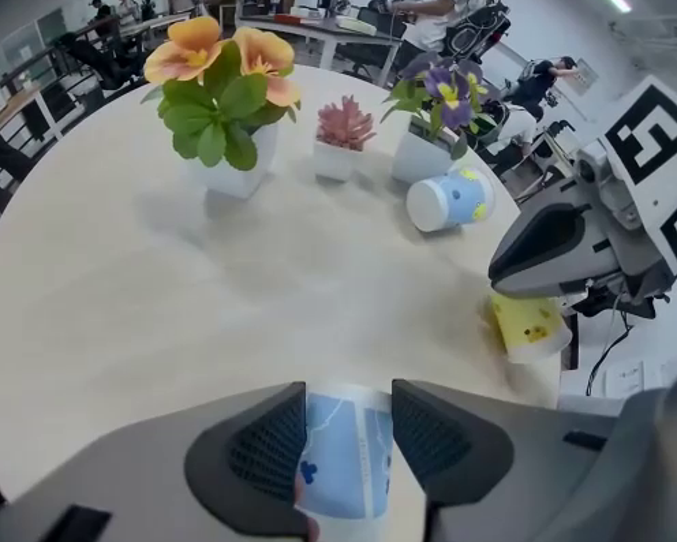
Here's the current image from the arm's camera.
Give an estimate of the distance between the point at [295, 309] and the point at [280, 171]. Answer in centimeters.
About 15.6cm
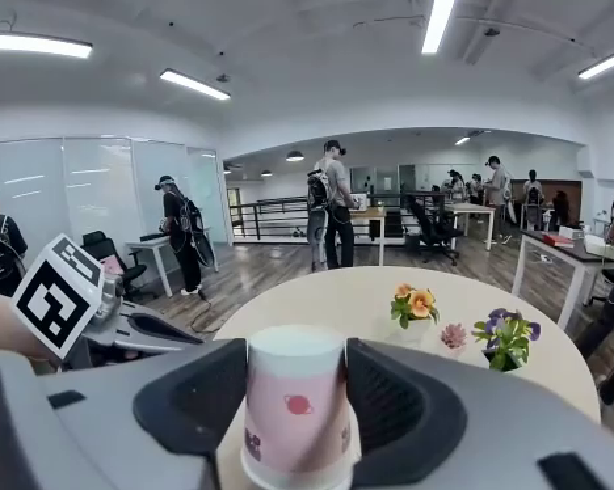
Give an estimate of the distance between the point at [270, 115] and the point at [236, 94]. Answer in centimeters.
About 93.0cm
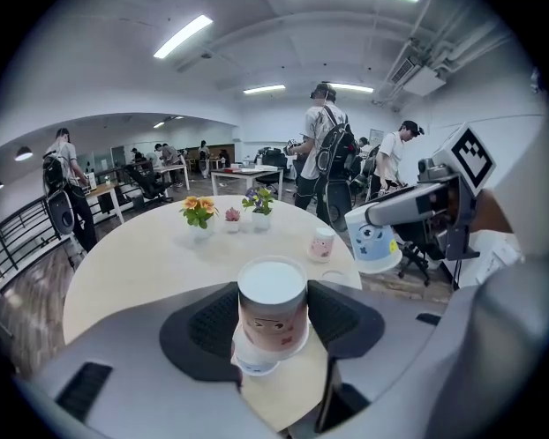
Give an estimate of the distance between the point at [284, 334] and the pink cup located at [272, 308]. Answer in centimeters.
About 3.7cm
